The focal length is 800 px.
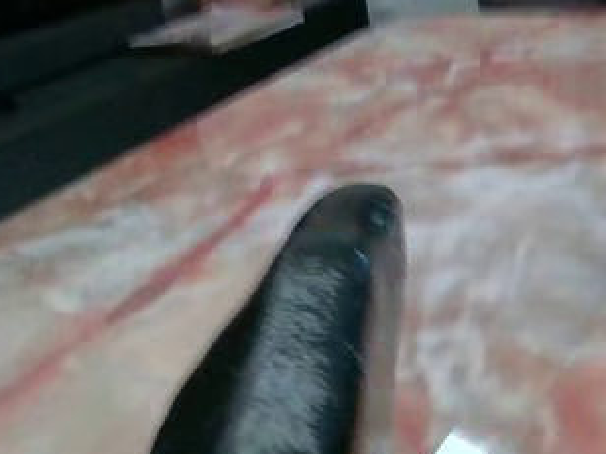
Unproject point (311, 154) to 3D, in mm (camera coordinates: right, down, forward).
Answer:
(6, -45, 491)

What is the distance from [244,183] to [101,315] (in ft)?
0.447

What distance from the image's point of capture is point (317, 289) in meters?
0.070

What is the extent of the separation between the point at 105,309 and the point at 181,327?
0.149 feet

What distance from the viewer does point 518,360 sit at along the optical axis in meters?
0.272

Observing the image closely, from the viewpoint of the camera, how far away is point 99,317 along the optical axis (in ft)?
1.177

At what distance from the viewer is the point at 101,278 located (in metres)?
0.392

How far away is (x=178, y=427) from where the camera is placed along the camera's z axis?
0.063m

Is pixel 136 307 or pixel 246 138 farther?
pixel 246 138

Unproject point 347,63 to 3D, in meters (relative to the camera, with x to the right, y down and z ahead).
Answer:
(0.038, -0.138, 0.670)

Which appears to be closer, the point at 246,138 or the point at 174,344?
the point at 174,344

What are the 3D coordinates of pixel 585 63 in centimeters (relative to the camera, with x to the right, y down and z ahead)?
(20.8, -12.2, 56.6)

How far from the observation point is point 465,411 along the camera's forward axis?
9.96 inches

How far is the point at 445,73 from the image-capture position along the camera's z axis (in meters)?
0.601

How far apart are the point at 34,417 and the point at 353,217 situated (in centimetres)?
24.8

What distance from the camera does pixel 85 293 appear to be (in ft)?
1.248

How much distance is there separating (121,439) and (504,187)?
223 mm

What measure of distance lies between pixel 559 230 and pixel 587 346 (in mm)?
89

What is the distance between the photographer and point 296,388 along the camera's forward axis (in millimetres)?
61

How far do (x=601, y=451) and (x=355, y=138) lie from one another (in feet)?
1.013
